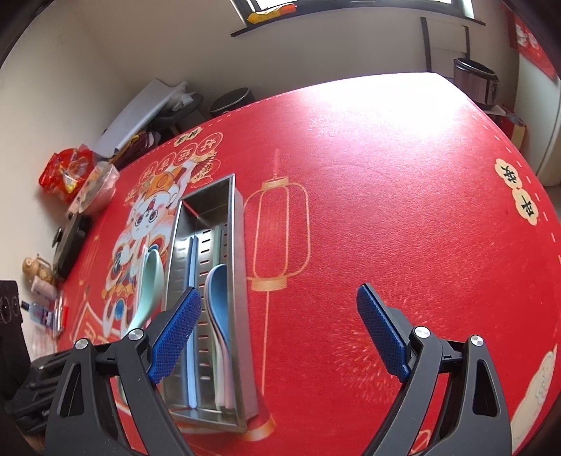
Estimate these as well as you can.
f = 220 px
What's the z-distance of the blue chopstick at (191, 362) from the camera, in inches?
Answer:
7.7 in
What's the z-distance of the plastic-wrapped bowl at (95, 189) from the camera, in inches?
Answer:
20.0 in
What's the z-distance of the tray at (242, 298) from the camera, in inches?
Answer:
8.0 in
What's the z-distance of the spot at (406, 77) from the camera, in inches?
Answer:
13.4 in
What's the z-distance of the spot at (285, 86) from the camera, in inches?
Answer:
39.9 in
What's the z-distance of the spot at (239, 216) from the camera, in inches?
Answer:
10.3 in
